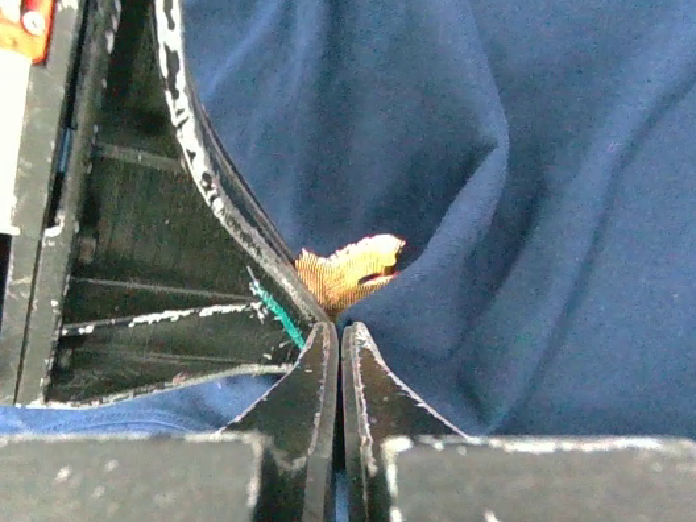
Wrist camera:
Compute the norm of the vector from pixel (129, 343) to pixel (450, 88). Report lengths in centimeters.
around 13.2 cm

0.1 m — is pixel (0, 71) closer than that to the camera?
yes

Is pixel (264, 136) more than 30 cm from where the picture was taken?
no

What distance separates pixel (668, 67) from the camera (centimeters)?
around 18.0 cm

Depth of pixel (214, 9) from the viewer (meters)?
around 0.219 m

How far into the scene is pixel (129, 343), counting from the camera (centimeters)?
around 13.4 cm

